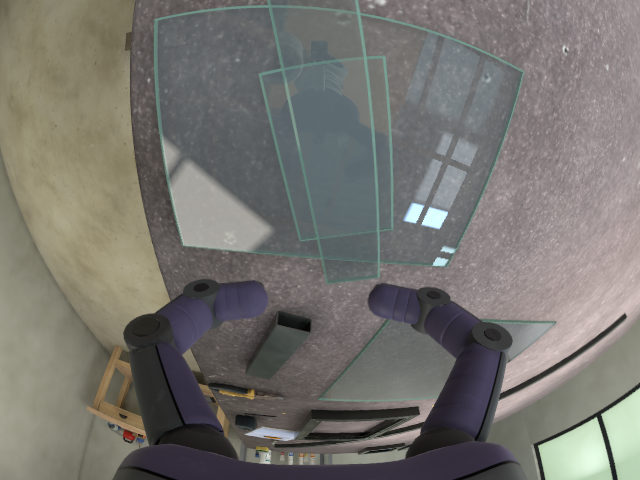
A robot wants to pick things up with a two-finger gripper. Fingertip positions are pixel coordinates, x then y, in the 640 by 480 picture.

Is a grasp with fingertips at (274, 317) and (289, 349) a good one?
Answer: No

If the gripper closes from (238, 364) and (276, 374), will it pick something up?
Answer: No

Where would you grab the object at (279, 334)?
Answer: [[240, 346], [303, 351]]

